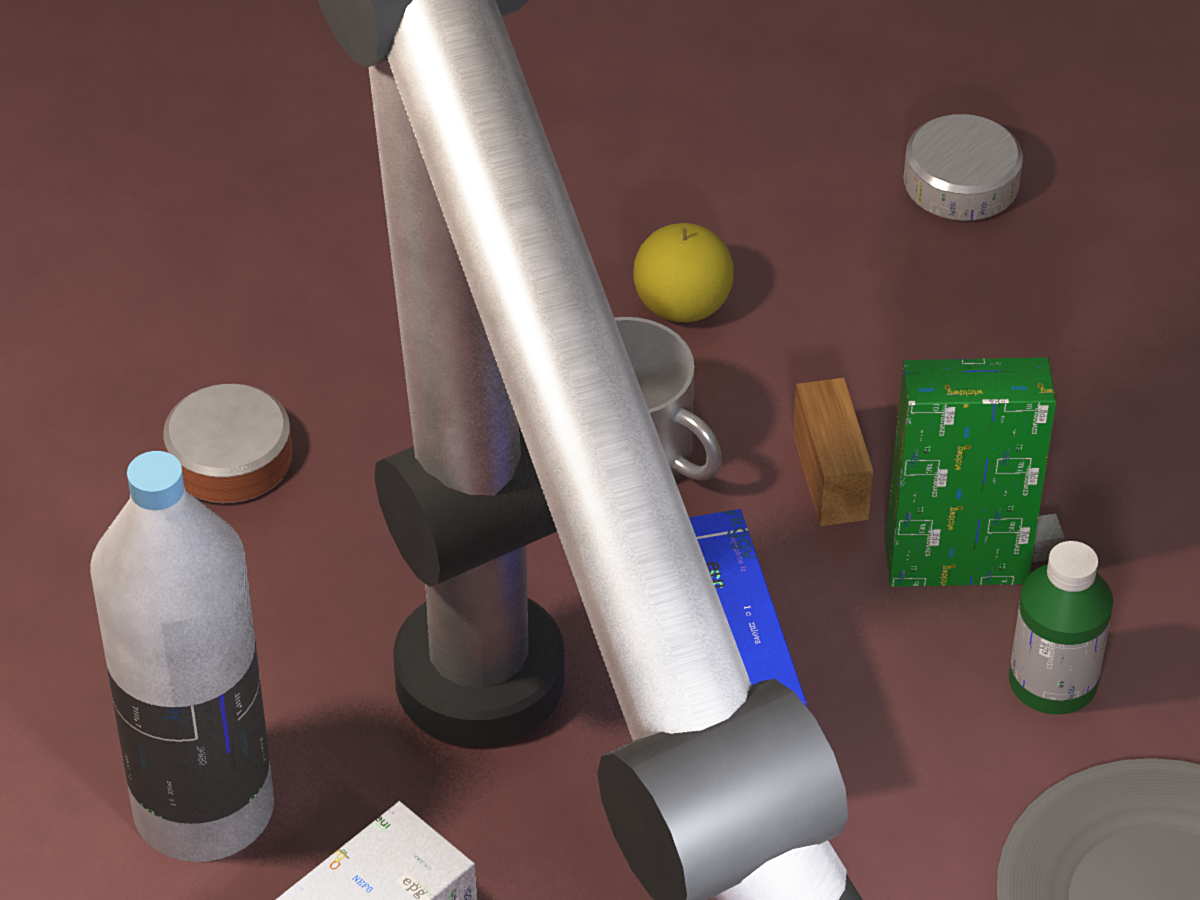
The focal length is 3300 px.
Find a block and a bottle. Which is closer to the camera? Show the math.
Block: pixel (832, 452), depth: about 218.6 cm
Bottle: pixel (183, 668), depth: about 188.4 cm
Depths: 188.4 < 218.6
Closer to the camera: bottle
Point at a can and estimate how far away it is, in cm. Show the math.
Location: (963, 167)
Opposite edges: (905, 161), (1020, 173)
Apparent span = sqrt((1020 - 905)^2 + (173 - 161)^2) = 116 px
Physical span: about 8.4 cm
Distance from the camera = focal length * physical span / apparent span = 3300 * 8.4 / 116 = 239.0 cm
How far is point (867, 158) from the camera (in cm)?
245.0
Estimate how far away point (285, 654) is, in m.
2.13
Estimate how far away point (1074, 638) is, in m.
2.04
